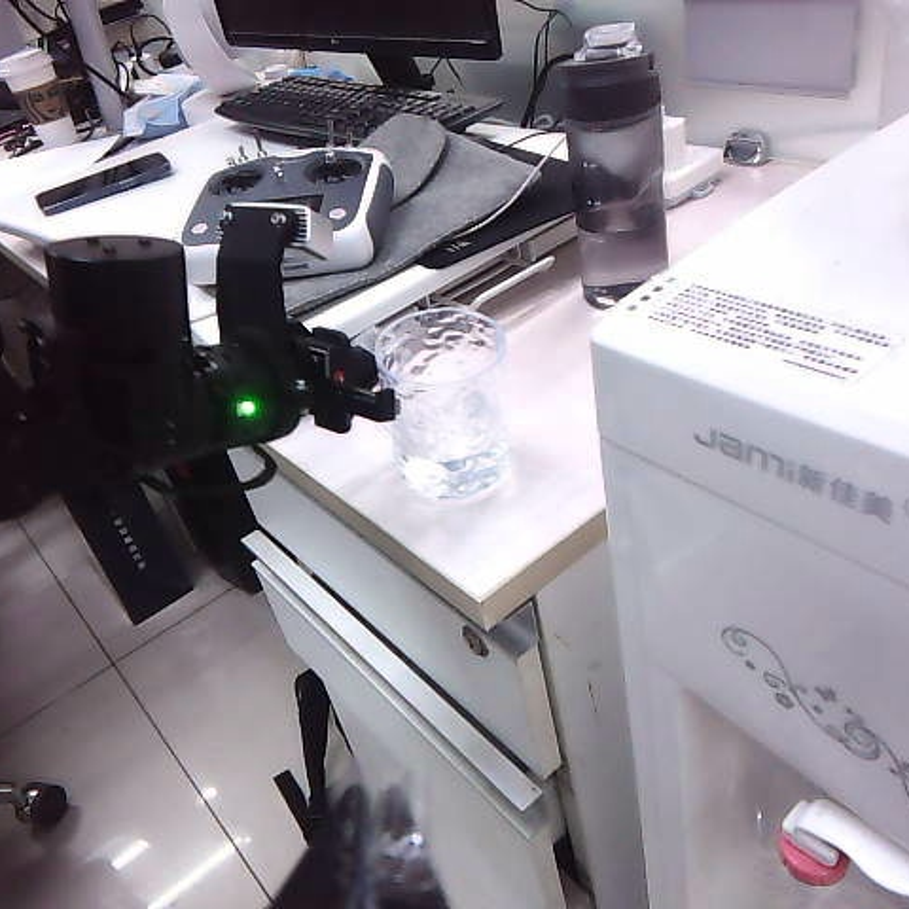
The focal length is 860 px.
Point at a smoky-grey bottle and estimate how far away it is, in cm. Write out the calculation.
Position in the image: (610, 80)
Edge pixels: (575, 169), (662, 159)
Apparent size = sqrt((662 - 575)^2 + (169 - 159)^2) = 88 px
Real size: about 6.4 cm
Depth = focal length * real size / apparent size = 860 * 6.4 / 88 = 62.5 cm
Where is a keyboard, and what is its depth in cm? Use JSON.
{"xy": [298, 105], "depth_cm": 108.5}
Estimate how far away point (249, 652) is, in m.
1.520
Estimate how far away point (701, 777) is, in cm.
37.6
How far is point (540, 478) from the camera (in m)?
0.550
